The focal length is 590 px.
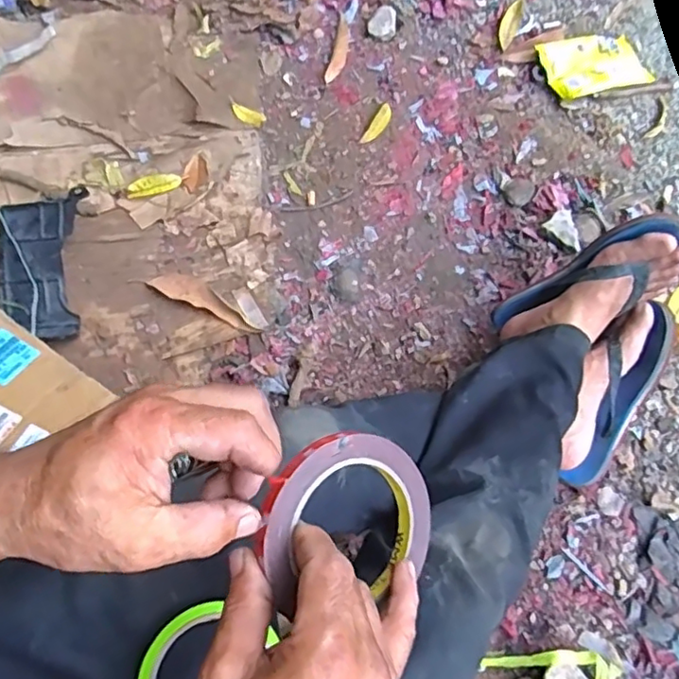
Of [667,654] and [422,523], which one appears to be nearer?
[422,523]

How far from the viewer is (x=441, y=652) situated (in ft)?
1.309

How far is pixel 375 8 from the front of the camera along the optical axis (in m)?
1.074

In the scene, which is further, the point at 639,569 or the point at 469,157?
the point at 469,157

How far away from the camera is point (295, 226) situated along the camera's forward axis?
89.7cm

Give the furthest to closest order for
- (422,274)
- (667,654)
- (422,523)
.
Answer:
(422,274) > (667,654) > (422,523)

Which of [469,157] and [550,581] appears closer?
[550,581]

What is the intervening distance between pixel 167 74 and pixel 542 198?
0.647 m

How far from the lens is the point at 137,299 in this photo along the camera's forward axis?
0.829 m

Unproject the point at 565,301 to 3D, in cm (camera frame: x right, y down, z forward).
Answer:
(26.1, -4.4, 68.3)

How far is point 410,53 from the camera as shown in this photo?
1.037m

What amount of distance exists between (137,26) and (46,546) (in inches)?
41.02

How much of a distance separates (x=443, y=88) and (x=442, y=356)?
1.617 feet

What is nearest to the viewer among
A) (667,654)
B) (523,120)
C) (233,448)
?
(233,448)

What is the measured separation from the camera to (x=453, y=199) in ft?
2.991

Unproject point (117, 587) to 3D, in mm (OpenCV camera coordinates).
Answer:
(-150, 167, 398)

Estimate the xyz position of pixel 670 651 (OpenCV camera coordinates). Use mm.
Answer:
(370, 349, 661)

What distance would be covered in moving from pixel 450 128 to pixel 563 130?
0.185 meters

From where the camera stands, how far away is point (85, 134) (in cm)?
93.5

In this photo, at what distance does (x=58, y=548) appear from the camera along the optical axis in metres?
0.244

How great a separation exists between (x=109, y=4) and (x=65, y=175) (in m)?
0.385

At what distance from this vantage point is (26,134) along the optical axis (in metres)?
0.915

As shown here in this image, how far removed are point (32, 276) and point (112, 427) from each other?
26.55 inches
